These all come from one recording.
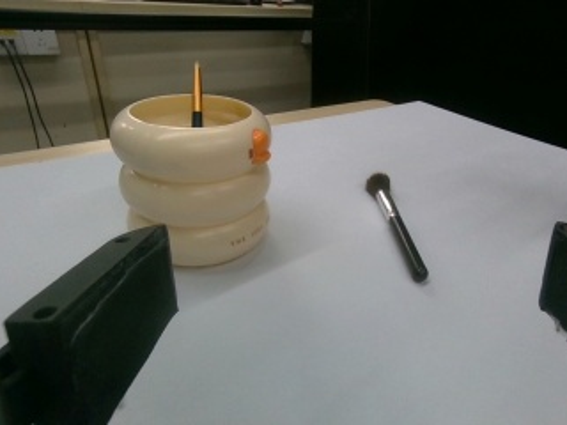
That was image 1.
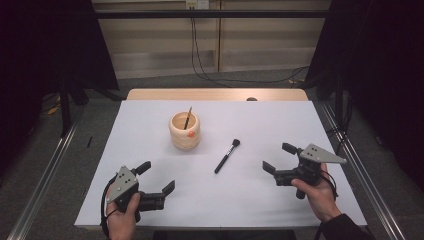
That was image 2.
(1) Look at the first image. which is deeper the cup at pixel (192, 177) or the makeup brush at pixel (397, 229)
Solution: The makeup brush.
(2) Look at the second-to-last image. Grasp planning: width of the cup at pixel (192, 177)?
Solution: 97 mm.
